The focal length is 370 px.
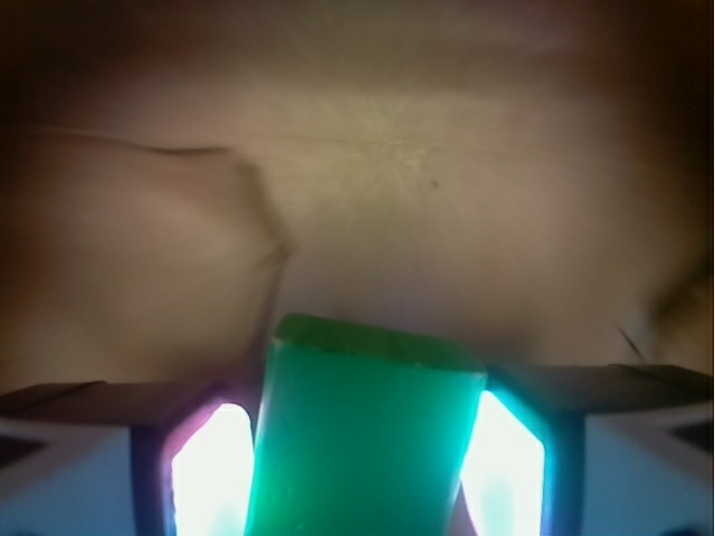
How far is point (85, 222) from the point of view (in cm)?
9.8

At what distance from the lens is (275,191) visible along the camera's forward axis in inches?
3.86

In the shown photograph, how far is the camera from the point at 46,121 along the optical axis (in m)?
0.094

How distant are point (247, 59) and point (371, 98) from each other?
0.111ft

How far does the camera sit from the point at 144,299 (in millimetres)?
100

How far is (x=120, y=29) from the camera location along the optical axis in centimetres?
9.2

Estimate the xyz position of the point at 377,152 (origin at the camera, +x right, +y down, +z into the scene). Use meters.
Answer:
(0.010, -0.032, 0.098)

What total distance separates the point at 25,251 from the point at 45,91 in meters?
0.045

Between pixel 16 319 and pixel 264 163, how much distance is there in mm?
86

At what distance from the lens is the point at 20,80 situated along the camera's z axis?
93 mm

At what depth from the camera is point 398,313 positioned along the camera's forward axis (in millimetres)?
102

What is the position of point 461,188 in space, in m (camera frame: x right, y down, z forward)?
(0.033, -0.023, 0.099)

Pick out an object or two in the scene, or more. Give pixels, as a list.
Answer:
- green block (364, 437)

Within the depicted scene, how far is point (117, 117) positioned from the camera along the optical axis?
0.311 feet

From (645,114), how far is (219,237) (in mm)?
126
